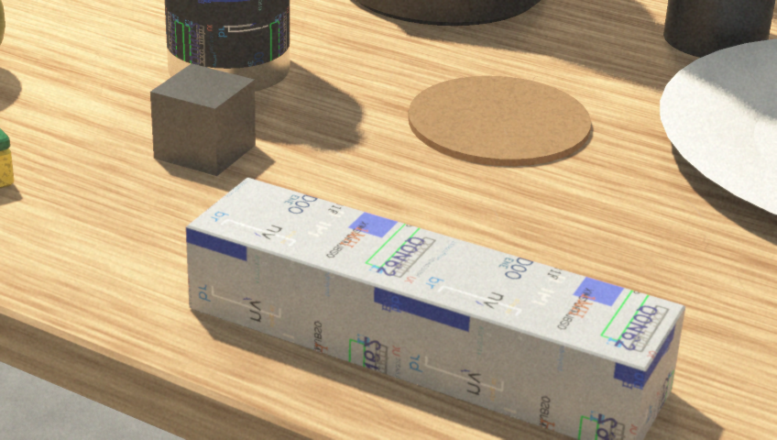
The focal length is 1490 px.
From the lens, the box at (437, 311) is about 55.4 cm away.
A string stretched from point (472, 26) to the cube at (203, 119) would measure 23.2 cm.
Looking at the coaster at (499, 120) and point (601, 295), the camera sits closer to point (601, 295).
